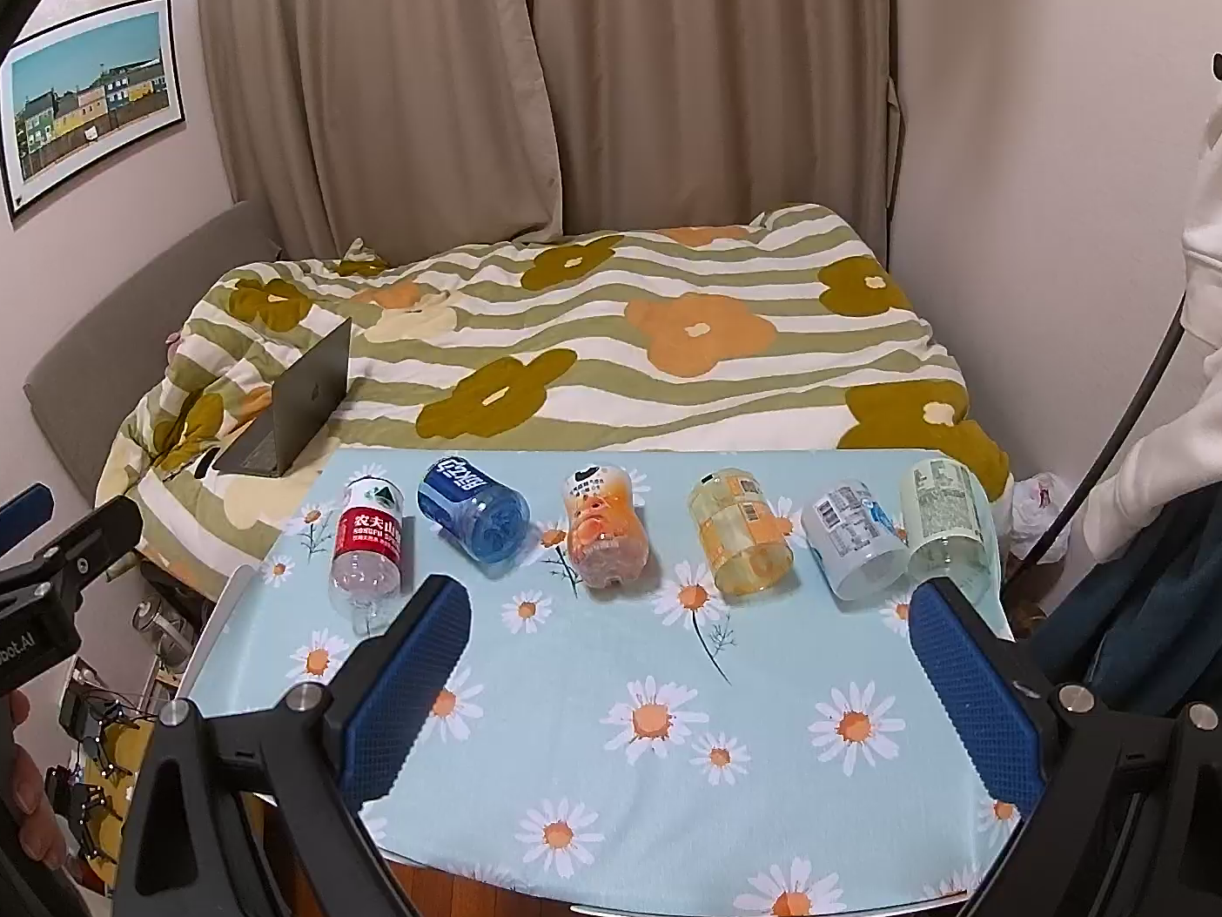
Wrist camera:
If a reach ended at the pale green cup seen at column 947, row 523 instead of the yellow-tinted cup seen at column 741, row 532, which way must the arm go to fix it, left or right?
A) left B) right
A
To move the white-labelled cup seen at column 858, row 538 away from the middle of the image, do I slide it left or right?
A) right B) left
A
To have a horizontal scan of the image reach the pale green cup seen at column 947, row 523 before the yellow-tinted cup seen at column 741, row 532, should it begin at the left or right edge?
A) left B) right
B
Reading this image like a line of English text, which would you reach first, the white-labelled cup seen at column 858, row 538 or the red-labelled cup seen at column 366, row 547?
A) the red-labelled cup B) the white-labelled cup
A
